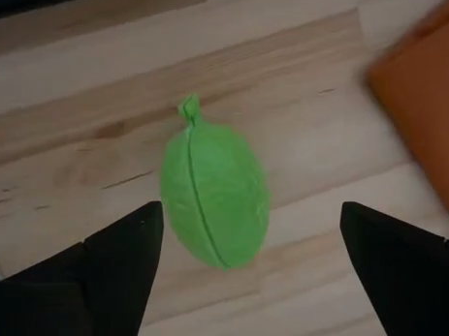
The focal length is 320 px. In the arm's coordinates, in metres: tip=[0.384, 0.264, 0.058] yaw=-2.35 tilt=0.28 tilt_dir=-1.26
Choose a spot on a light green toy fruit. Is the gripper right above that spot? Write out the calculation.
Light green toy fruit: at (214, 209)
Spot straight below the gripper: (240, 202)
Gap right in the image ≈ -0.011 m
Gap up in the image ≈ -0.002 m
Image right, in the arm's axes = (cos(yaw), sin(yaw)) = (cos(-2.35), sin(-2.35)) = (-0.703, -0.711)
Image up, in the arm's axes = (-sin(yaw), cos(yaw)) = (0.711, -0.703)
Move = gap right * image right + gap up * image up = -0.011 * (-0.703, -0.711) + (-0.002) * (0.711, -0.703) = (0.006, 0.009) m
New position = tip + move = (0.384, 0.264) + (0.006, 0.009) = (0.390, 0.273) m
Length of the move = sqrt(0.006^2 + 0.009^2) = 0.011 m
Lined up (within 0.02 m)? 0.011 < 0.02, so yes
